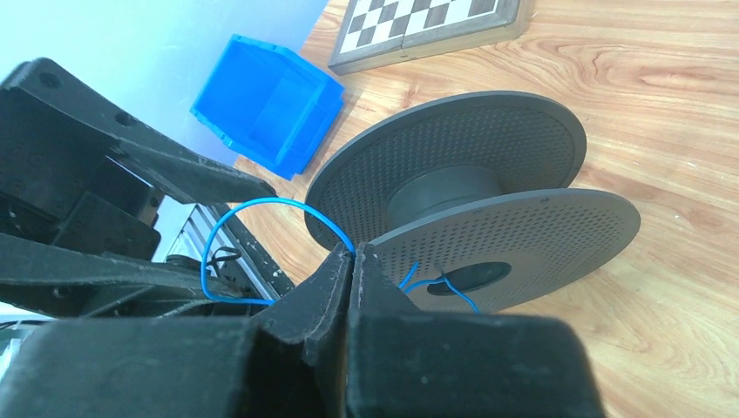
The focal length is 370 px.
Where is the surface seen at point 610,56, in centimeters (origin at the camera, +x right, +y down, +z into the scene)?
(21.8, -13.4, 32.9)

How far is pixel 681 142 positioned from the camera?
0.904ft

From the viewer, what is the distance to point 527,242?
195 mm

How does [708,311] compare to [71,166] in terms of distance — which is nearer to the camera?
[71,166]

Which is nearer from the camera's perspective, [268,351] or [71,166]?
[268,351]

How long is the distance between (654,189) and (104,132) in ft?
1.17

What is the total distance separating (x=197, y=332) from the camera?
3.3cm

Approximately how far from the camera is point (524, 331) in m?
0.03

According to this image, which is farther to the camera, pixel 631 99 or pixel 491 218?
pixel 631 99

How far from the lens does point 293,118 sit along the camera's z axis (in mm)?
620

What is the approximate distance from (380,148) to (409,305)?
0.14 meters

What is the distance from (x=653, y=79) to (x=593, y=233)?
0.19m

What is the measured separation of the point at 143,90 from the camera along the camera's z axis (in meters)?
0.60

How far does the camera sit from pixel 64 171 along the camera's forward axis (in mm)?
182

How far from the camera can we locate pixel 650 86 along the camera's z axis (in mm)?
301

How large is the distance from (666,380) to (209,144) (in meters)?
0.71

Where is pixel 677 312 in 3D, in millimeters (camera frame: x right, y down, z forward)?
(207, 70, 246)
